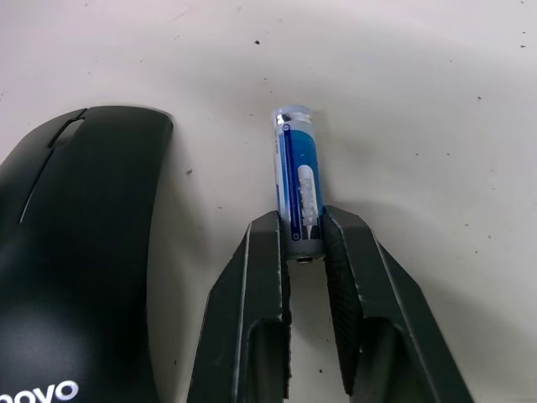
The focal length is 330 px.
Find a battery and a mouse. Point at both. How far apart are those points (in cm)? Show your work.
Battery: pixel (295, 155), depth ≈ 9.9 cm
Mouse: pixel (79, 180), depth ≈ 9.6 cm
Gap across the image ≈ 6.5 cm
Depth gap = 9.9 - 9.6 = 0.3 cm
Distance = √(gap across the image² + depth gap²) = √(6.5² + 0.3²) = 6.5 cm
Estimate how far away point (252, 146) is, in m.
0.12
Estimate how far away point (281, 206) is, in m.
0.10
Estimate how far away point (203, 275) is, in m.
0.10
